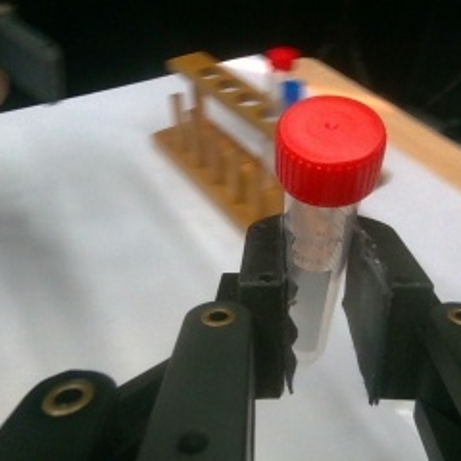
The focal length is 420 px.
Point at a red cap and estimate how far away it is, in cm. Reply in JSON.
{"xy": [331, 133], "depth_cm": 6.3}
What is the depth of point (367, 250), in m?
0.082
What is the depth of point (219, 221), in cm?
36.4
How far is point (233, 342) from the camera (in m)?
0.062
